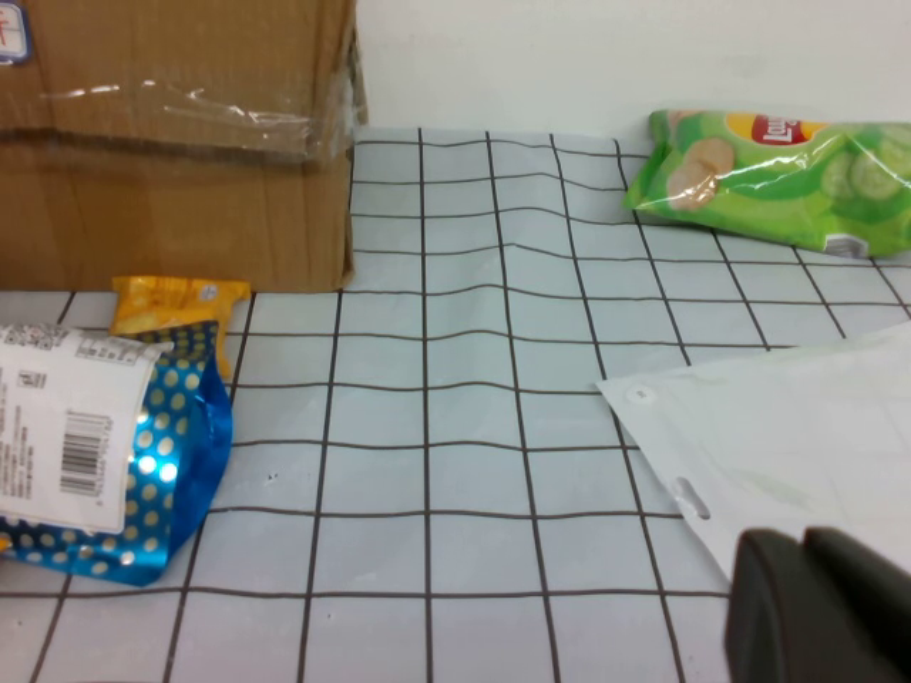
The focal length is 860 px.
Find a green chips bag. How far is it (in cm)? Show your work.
Location: (775, 178)
Endpoints: (766, 239), (774, 117)
Size in the image = √((774 - 766)² + (239 - 117)²) = 122 px
Actual size ≈ 7.8 cm
Depth = focal length · actual size / size in the image = 860 · 7.8 / 122 = 55.0 cm
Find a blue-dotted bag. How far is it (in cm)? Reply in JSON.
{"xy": [100, 454], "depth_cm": 33.9}
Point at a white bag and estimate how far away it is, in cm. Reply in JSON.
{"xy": [799, 429], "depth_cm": 45.6}
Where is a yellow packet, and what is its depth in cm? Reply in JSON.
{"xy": [178, 303], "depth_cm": 44.8}
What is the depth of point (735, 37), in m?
0.592
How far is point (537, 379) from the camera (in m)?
0.464
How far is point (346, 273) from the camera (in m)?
0.499
